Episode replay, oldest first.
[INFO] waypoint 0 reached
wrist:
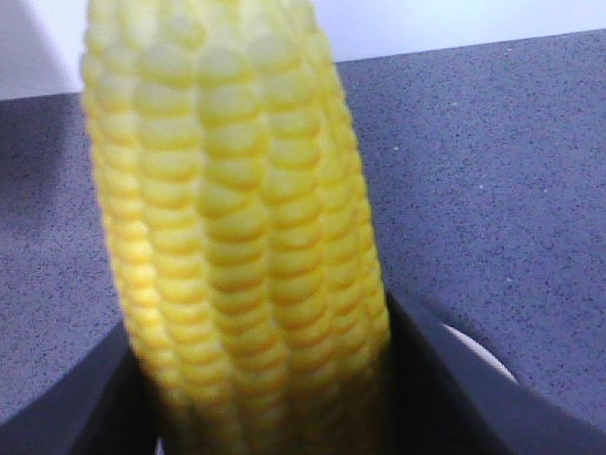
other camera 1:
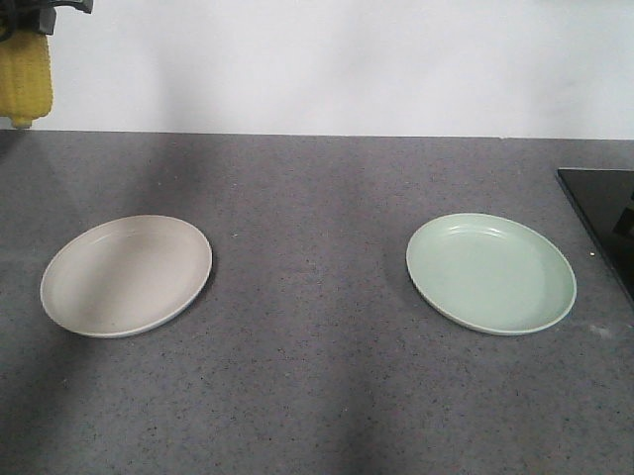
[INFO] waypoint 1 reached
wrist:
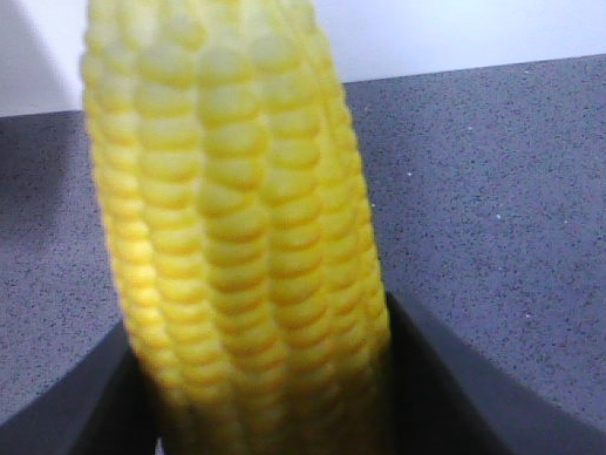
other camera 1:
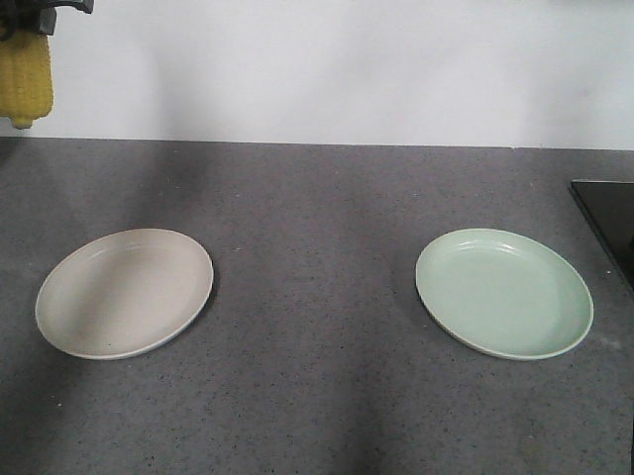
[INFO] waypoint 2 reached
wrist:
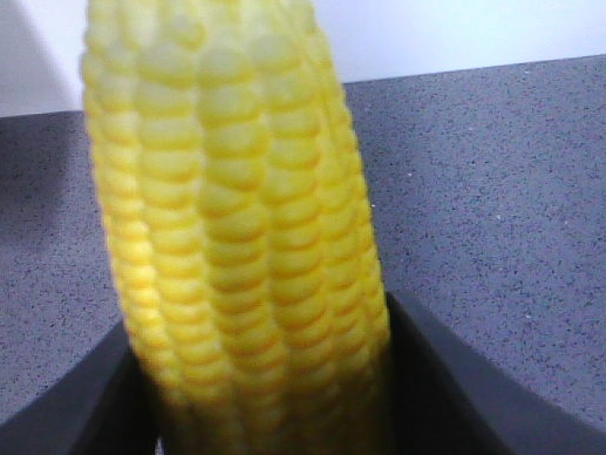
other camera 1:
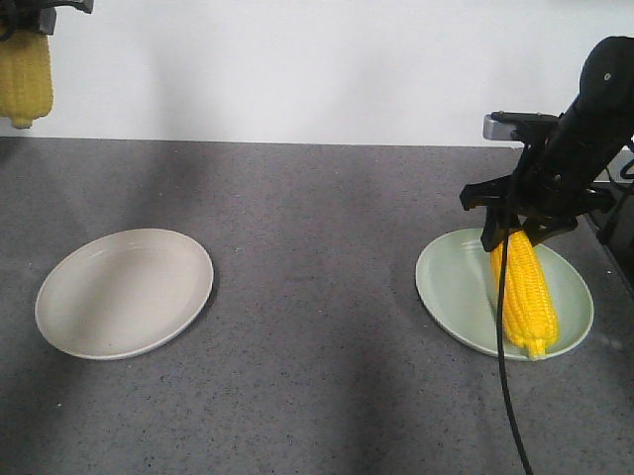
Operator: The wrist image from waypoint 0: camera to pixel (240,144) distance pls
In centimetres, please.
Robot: The depth is 7.8 cm.
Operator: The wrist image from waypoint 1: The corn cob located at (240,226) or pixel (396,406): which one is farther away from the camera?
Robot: I think pixel (396,406).
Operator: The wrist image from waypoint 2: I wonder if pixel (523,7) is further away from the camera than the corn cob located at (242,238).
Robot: yes
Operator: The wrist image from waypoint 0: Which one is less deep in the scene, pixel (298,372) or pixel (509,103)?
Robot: Pixel (298,372) is closer.
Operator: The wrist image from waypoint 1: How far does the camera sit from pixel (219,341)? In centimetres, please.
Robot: Pixel (219,341) sits about 8.7 cm away.
